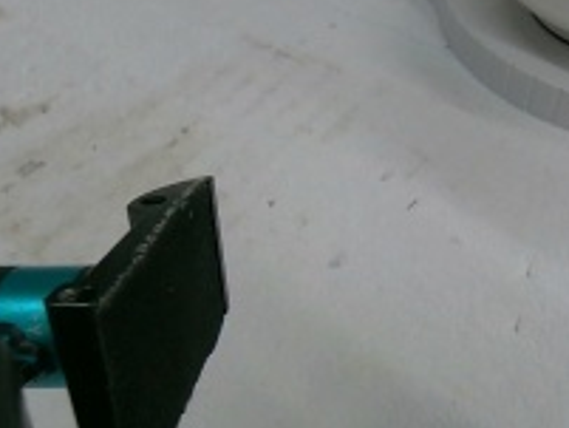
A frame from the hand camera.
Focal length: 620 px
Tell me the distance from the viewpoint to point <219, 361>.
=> 162 millimeters
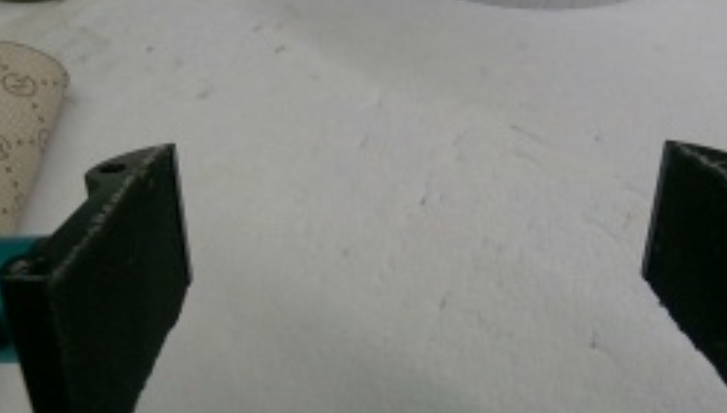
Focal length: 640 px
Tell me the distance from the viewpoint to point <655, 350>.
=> 152 millimeters
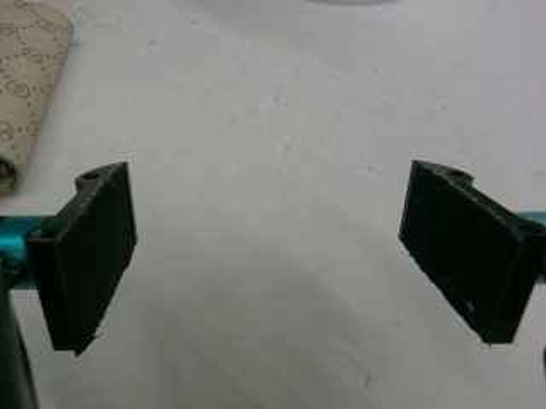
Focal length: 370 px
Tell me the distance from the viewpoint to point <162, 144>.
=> 160 millimeters
